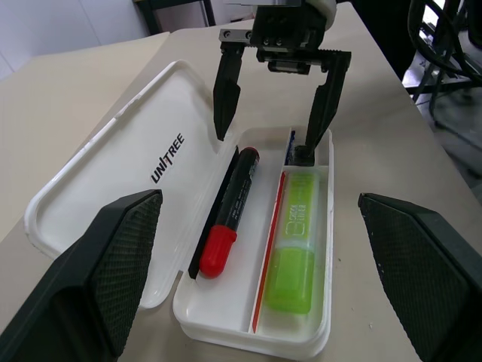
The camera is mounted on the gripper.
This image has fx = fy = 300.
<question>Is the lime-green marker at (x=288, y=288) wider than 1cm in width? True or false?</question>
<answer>True</answer>
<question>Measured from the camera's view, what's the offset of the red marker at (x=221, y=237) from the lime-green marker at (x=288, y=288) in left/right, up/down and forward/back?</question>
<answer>Left 4.1cm, then up 2.3cm, then forward 3.4cm</answer>
